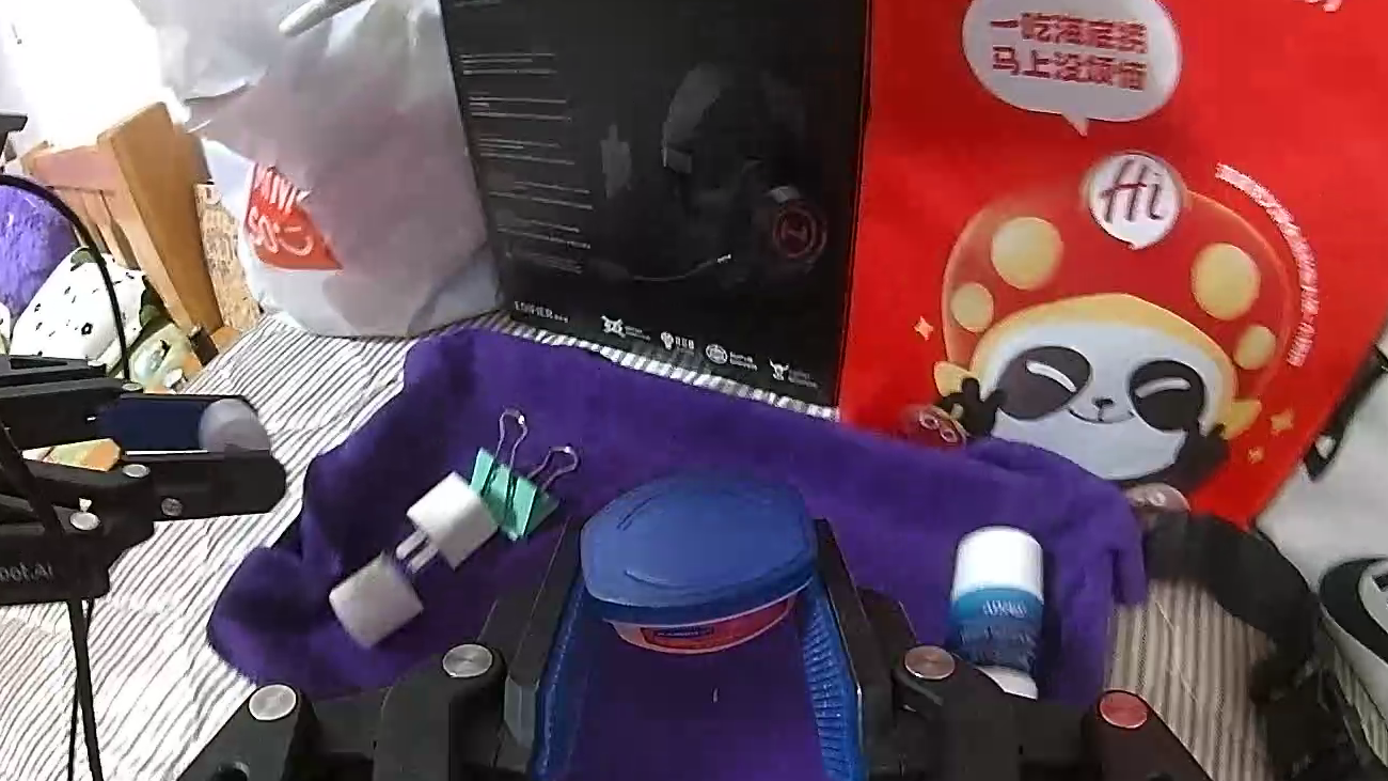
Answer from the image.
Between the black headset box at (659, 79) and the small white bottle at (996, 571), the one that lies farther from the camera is the black headset box.
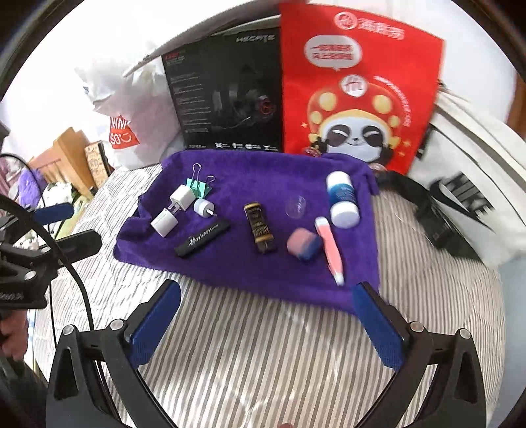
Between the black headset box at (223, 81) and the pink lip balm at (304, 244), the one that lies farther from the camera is the black headset box.
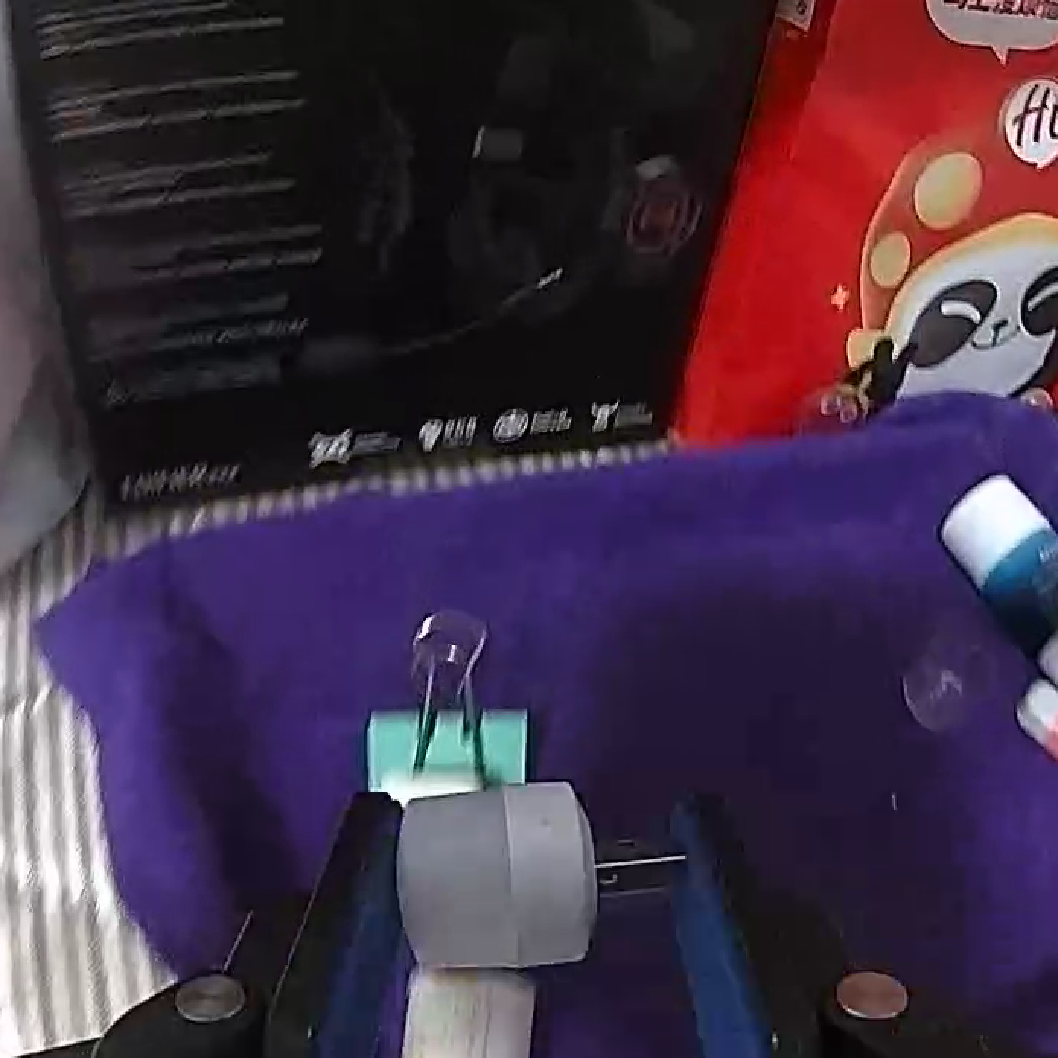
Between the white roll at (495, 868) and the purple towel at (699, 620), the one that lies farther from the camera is the purple towel.
